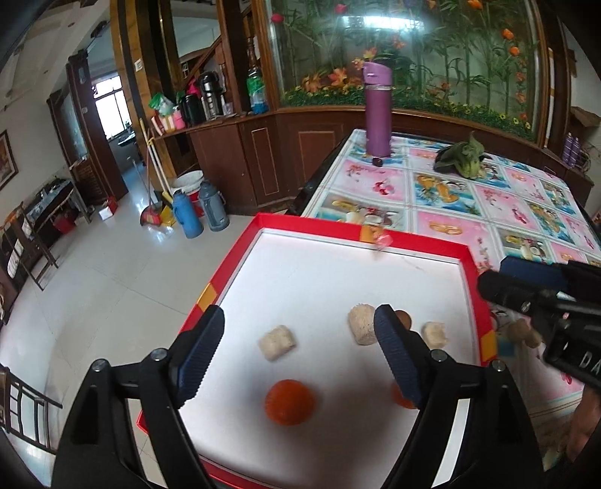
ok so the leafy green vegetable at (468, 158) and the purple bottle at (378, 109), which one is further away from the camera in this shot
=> purple bottle
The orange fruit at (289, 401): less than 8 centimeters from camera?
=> no
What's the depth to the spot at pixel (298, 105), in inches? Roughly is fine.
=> 48
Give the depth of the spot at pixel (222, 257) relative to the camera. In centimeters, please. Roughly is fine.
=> 141
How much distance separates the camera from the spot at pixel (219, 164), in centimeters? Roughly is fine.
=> 146
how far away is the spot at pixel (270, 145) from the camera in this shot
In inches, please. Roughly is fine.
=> 55
